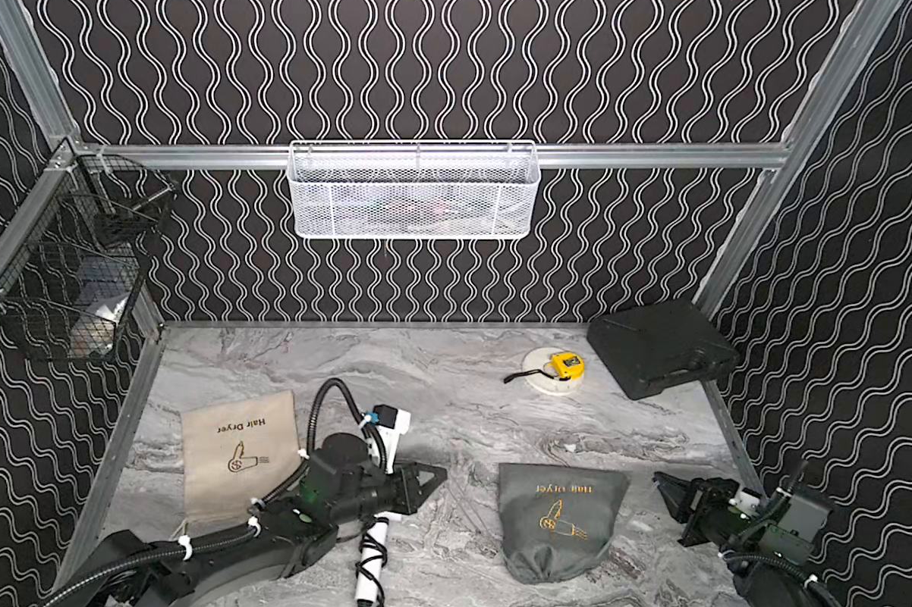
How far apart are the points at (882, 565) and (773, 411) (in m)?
0.31
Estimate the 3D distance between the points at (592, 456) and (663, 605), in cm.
26.9
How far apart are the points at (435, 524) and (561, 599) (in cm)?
22.3
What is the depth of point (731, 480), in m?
0.78
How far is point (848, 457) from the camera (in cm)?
82.2
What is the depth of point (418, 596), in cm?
86.8
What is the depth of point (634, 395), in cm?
109.7
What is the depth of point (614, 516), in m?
0.90
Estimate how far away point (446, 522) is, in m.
0.95
